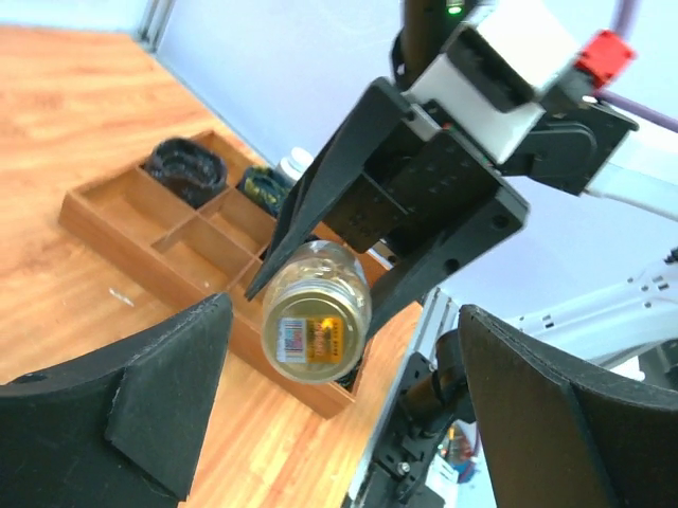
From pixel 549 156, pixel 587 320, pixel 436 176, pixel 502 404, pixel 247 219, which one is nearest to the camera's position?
pixel 502 404

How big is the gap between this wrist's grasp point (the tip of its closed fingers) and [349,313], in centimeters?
0.8

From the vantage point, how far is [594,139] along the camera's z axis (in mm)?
255

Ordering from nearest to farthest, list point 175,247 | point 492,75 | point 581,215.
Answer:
point 492,75, point 175,247, point 581,215

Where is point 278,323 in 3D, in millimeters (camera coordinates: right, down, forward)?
(-25, 25, 155)

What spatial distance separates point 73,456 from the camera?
0.216ft

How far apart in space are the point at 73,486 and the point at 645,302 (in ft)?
1.459

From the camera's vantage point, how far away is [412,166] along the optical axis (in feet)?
0.699

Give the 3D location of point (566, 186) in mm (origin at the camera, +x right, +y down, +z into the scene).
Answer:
(153, -49, 284)

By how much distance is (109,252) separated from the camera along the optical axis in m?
0.407

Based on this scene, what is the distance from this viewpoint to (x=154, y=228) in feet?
1.550

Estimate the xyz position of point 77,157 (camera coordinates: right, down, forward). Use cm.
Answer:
(-31.2, -11.7, 47.7)

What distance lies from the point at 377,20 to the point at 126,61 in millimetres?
410

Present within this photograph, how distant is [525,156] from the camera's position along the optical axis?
0.870 ft

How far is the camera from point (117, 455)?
78 mm

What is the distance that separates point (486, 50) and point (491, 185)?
0.212 ft

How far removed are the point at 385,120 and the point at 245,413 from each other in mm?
320

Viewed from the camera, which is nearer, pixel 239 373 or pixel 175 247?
pixel 239 373

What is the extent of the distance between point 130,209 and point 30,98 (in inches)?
7.45

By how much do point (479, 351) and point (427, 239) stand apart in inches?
4.57

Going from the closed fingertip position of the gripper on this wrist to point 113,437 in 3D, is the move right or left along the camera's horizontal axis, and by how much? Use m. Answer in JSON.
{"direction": "left", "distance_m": 0.043}

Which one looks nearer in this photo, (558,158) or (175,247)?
(558,158)

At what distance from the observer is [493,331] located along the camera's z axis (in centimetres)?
11.5

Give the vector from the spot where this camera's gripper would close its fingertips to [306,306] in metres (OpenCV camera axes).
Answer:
(-0.014, 0.000, 0.005)

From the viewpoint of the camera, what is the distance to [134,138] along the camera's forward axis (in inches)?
21.89

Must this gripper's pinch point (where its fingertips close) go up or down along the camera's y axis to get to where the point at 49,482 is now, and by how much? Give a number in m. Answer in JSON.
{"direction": "down", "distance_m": 0.017}

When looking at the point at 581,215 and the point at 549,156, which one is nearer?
the point at 549,156
